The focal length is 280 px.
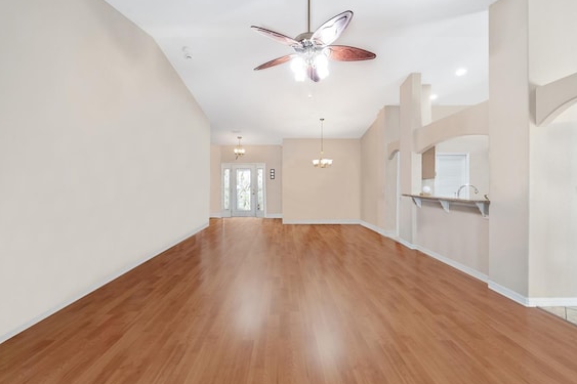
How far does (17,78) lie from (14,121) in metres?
0.36

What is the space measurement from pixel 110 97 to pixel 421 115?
17.2ft

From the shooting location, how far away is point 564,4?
290cm

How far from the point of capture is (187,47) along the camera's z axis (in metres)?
4.73

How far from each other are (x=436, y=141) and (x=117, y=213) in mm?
5030

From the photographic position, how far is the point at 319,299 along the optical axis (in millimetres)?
3007

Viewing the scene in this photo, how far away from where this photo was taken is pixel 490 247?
3381 millimetres

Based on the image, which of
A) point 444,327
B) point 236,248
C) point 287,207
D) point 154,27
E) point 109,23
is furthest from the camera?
point 287,207

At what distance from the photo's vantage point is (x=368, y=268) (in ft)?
13.7

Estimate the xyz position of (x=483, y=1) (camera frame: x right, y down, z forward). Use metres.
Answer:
(2.32, -2.28, 3.39)

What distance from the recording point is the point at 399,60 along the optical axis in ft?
16.5

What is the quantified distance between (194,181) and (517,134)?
19.7 feet

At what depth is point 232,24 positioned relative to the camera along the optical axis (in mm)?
3988

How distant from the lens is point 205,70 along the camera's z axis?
550cm

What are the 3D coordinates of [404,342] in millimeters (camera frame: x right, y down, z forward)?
(877, 1142, 2169)

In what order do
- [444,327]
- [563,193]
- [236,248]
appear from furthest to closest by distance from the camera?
[236,248], [563,193], [444,327]

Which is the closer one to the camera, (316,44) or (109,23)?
(316,44)

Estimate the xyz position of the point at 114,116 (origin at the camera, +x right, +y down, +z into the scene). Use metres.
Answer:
(-2.24, -0.98, 3.58)

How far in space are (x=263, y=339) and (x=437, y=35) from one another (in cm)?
478

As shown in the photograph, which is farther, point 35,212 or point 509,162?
point 509,162

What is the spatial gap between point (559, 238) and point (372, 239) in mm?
3906

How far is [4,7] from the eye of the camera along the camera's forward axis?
2.15 metres

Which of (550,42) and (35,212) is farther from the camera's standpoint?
(550,42)
